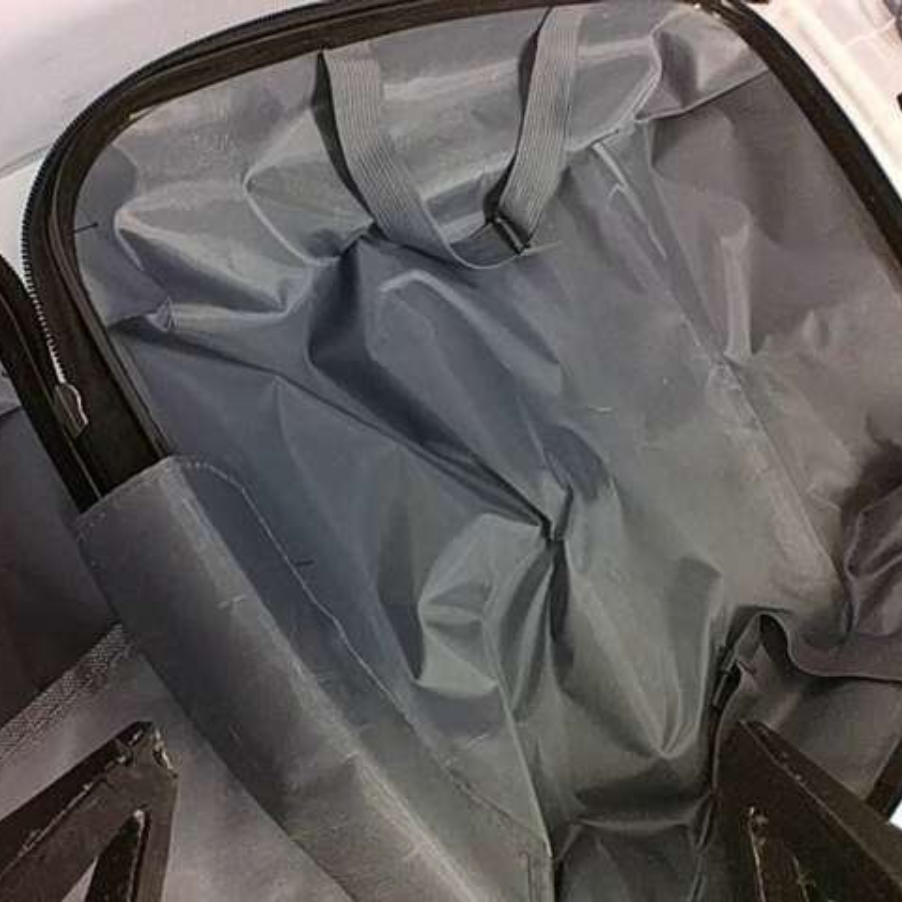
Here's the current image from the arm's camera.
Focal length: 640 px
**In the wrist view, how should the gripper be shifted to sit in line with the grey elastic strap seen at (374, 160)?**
Left by 1.3 inches; up by 3.4 inches

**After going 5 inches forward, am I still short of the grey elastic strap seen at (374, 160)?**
Yes

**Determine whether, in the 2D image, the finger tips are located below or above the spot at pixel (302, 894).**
Above

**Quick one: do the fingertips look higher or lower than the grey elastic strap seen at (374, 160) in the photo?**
Lower

